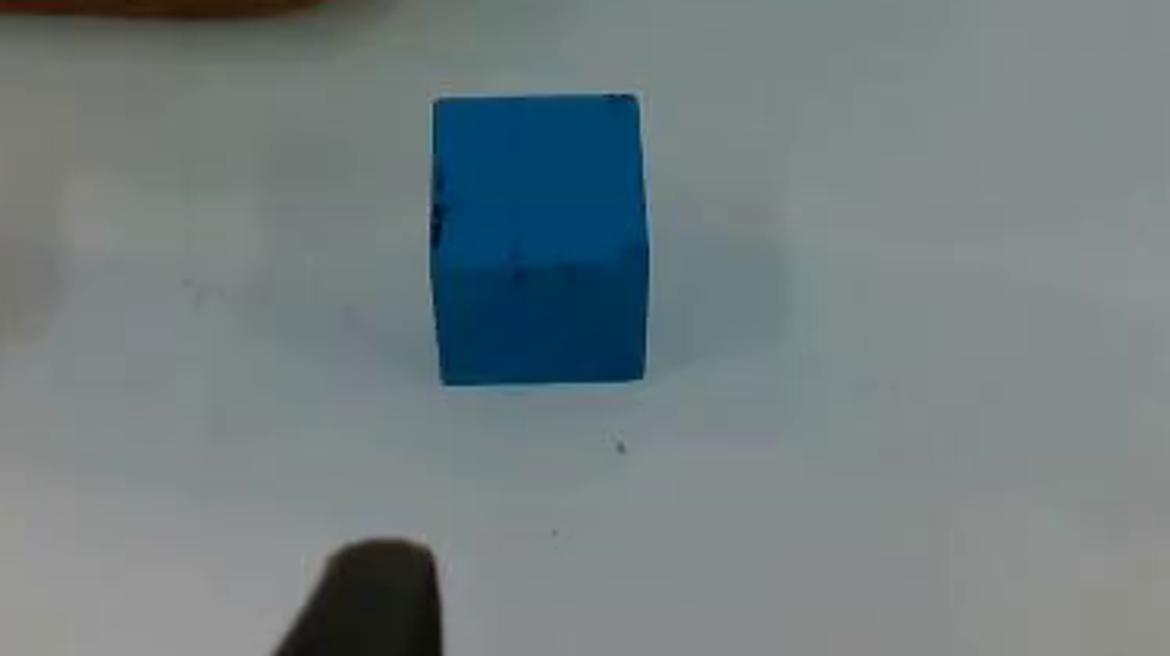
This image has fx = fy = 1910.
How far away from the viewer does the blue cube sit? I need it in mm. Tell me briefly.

The distance between the lens and the blue cube is 431 millimeters.

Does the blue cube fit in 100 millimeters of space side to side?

Yes

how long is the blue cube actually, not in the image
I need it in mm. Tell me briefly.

The estimated length of the blue cube is 68 millimeters.

